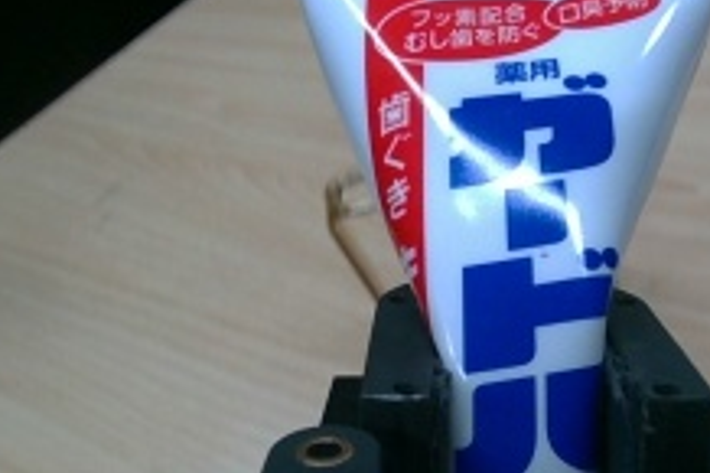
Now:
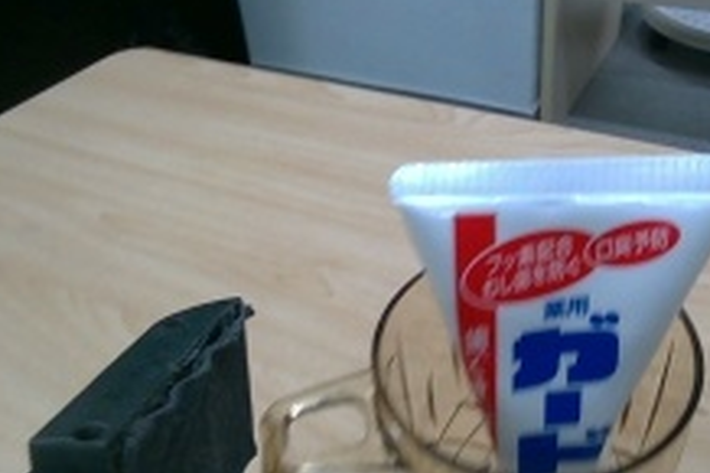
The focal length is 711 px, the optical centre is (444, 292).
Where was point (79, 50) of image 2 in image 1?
[184, 0]
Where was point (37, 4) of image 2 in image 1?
out of view
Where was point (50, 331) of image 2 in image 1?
[193, 187]
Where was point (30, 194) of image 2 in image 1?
[165, 97]
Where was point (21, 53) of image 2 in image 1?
[135, 9]
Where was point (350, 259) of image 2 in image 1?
hidden
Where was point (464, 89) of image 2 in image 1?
out of view
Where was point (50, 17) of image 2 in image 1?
out of view
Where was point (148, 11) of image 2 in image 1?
out of view
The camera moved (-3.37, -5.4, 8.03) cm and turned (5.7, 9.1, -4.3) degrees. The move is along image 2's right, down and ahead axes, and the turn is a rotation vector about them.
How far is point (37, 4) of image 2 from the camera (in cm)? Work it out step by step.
Match in image 1: out of view, so can't triangulate
Depth by eye ≈ 134.5 cm
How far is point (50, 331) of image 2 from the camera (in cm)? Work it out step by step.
Match in image 1: (193, 187)
Lens distortion: small
Without the rotation = (193, 187) rotated by (-5.7, -9.1, 4.3) degrees = (68, 230)
Shift in y = 230 − 331 = -101 px
Pixels from centre = 230 − 292 = -62 px
Depth = (focal length × move down − pixels from centre × move ahead) / shift = (711 × (-5.4) − (-62) × 8.03) / (-101) = (-3839.4 − (-497.86)) / (-101) = -3341.54 / (-101) = 33.1 cm
